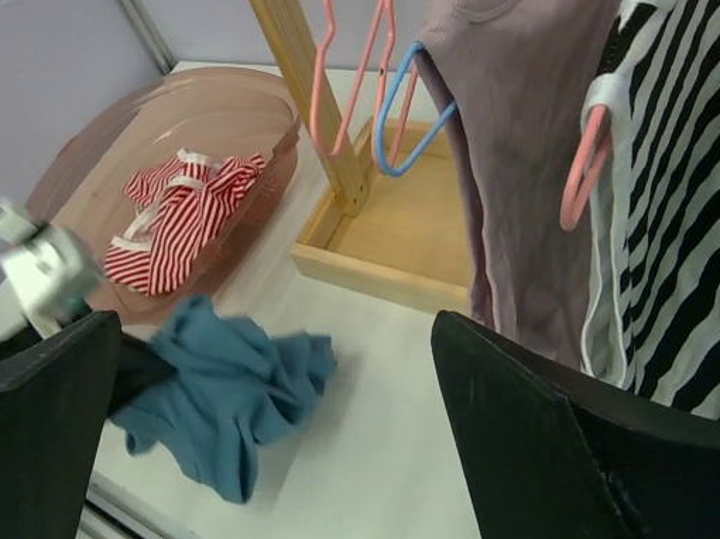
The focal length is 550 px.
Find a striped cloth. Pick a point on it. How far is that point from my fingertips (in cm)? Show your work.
Where the fingertips would meet: at (274, 325), depth ≈ 14.9 cm
Striped cloth: at (185, 198), depth ≈ 69.8 cm
Forward = object depth - fingertip depth = 69.8 - 14.9 = 54.9 cm
Right of the fingertips ≈ -11.8 cm
Down from the fingertips ≈ -8.8 cm
Straight-line distance = sqrt(forward^2 + right^2 + down^2) = sqrt(54.9^2 + (-11.8)^2 + (-8.8)^2) = 56.8 cm
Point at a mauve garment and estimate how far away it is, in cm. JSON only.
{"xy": [516, 28], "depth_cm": 28.0}
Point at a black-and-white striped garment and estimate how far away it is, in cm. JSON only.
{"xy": [665, 239], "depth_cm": 36.7}
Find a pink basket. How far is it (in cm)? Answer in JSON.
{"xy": [220, 113], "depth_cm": 87.5}
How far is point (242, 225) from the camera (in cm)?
69.8
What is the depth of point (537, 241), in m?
0.378
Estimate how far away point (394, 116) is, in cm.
81.0
